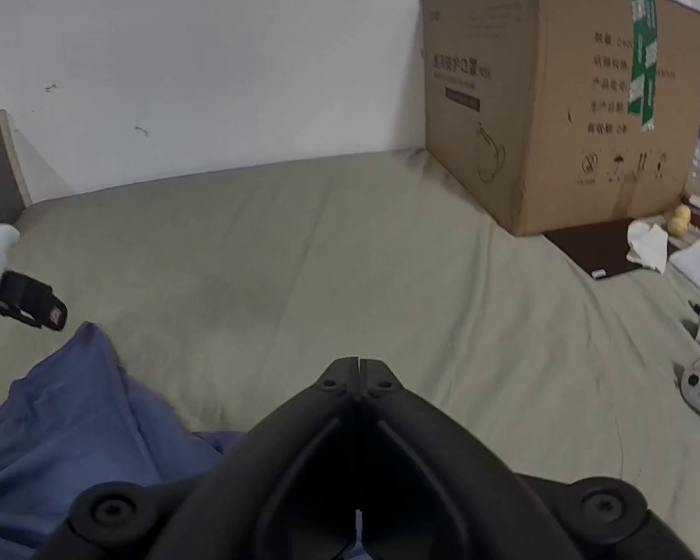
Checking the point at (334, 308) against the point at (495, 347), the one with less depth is the point at (495, 347).
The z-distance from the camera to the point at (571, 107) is 0.470 m.
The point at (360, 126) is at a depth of 1.046 m.
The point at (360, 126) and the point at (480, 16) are 0.554 m apart.
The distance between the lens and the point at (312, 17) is 0.823 m.
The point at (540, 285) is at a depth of 0.494 m.
